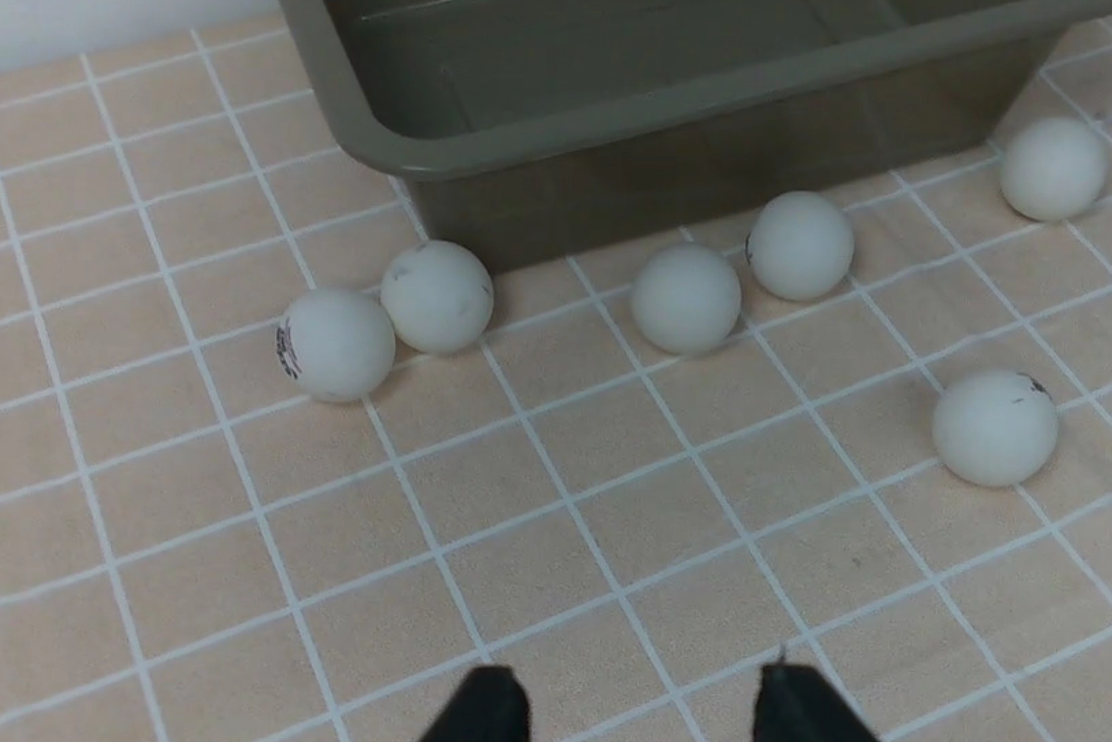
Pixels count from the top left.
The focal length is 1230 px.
Input: open gripper how much for the marked ball at pixel (995, 430)?
Output: My estimate is 3.9 cm.
Input: From this vantage point, how far off is the marked ball at pixel (995, 430)?
Output: Roughly 40.1 cm from the viewpoint.
